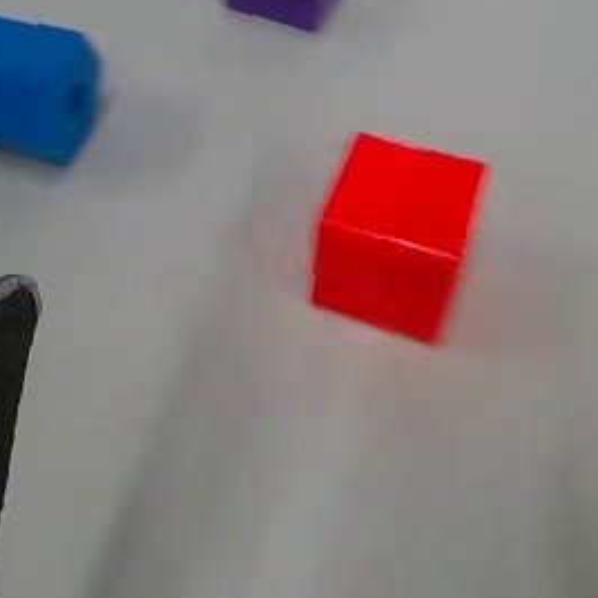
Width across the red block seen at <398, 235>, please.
~0.029 metres
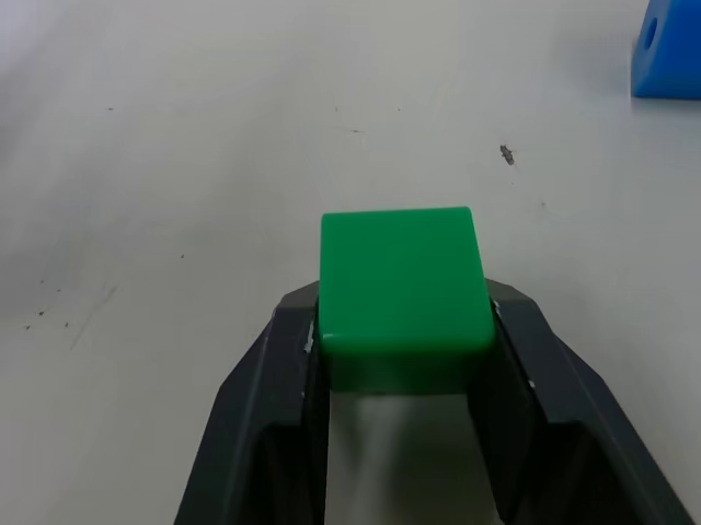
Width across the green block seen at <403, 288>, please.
~0.028 metres
